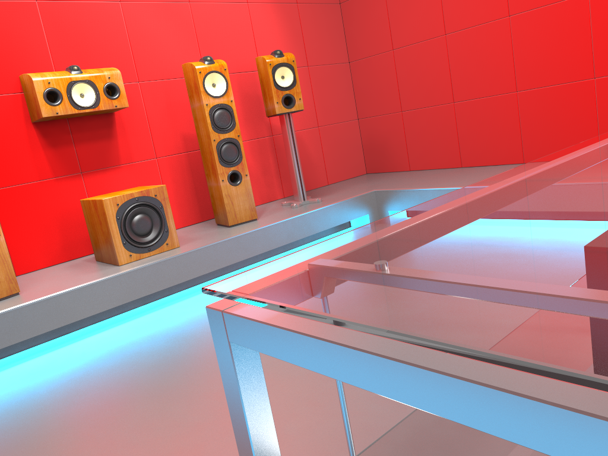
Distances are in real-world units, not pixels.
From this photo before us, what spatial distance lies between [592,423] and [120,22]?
365cm

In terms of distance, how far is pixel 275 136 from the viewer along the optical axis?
4154mm

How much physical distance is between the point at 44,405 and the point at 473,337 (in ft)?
6.51

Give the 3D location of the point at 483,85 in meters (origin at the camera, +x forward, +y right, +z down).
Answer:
(3.79, 1.29, -1.02)

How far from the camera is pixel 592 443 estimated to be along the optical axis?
7.7 inches

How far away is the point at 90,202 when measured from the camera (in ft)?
9.27

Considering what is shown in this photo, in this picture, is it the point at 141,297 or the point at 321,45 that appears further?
the point at 321,45

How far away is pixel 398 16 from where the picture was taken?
4.17 m

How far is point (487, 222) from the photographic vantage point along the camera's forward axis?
440 millimetres

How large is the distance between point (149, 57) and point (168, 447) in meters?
2.73

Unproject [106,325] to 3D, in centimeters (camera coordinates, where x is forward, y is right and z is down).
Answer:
(263, -99, 49)

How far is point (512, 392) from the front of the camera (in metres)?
0.22

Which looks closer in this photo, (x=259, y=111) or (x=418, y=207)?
(x=418, y=207)

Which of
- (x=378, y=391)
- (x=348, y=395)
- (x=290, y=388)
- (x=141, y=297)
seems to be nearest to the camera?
(x=378, y=391)

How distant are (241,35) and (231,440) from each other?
3209mm

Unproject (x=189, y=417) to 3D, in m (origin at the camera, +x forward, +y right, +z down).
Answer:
(1.59, -0.35, 0.57)

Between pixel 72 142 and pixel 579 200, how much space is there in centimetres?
320

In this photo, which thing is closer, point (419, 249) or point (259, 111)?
point (419, 249)

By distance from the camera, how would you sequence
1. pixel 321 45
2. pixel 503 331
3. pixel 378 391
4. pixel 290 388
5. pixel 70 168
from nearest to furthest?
1. pixel 503 331
2. pixel 378 391
3. pixel 290 388
4. pixel 70 168
5. pixel 321 45

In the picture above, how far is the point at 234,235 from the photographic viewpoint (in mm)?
3007

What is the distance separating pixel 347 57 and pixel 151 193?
2.54 meters

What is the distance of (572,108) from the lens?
11.1 ft

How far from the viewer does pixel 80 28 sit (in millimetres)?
3174
